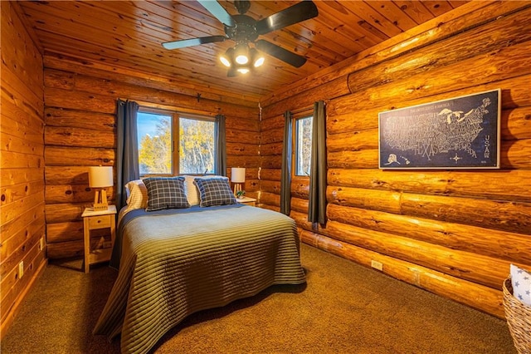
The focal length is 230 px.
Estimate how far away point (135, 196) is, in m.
2.830
